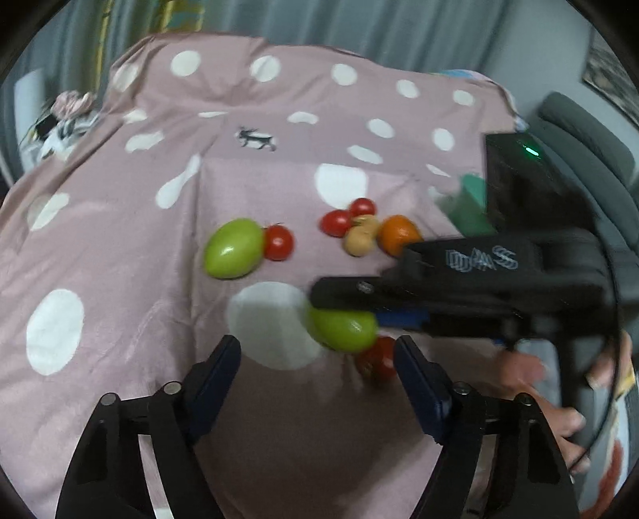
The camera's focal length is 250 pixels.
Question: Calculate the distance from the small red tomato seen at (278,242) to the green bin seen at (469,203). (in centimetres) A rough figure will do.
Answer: 21 centimetres

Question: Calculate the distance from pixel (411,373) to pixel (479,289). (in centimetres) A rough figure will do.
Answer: 4 centimetres

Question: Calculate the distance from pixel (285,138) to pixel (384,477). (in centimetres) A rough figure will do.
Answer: 44 centimetres

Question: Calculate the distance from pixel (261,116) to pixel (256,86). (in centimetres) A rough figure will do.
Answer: 9 centimetres

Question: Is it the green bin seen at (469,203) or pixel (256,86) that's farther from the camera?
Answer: Pixel (256,86)

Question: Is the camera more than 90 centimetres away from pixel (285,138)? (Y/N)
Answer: N

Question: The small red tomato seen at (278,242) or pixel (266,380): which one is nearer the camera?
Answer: Pixel (266,380)

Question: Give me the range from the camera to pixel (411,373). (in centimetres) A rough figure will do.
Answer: 9 centimetres

